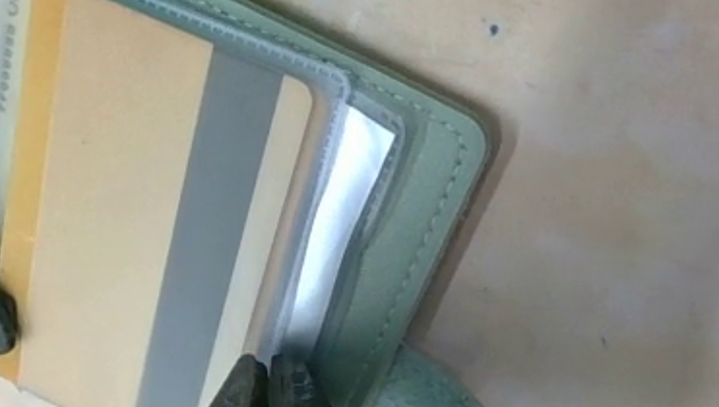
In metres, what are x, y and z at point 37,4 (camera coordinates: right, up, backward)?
(-0.056, 0.035, -0.145)

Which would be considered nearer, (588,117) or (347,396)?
(588,117)

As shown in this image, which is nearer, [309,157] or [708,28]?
[708,28]

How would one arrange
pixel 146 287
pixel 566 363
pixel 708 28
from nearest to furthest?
pixel 708 28 < pixel 566 363 < pixel 146 287

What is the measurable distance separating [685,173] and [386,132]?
42 millimetres

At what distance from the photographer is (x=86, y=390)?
6.58 inches

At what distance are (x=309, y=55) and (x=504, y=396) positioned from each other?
6.2cm

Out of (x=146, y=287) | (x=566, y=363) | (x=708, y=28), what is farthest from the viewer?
(x=146, y=287)

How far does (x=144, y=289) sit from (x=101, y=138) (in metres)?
0.03

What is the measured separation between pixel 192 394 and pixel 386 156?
2.47 inches

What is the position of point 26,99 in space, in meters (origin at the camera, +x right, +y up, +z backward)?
(-0.062, 0.019, -0.152)

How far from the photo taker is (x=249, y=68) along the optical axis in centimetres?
13.4

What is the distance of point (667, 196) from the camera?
11.6 cm

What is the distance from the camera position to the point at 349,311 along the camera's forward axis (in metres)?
0.14

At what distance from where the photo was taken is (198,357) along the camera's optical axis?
0.506 feet

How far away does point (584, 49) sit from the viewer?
0.12 meters

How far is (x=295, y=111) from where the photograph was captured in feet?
0.44

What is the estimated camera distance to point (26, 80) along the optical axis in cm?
15.0

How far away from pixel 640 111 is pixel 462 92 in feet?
0.08

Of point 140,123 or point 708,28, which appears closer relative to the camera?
point 708,28

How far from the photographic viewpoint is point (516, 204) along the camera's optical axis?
125mm

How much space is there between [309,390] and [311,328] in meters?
0.02

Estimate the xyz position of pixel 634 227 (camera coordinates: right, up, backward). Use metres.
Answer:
(0.038, -0.003, -0.119)
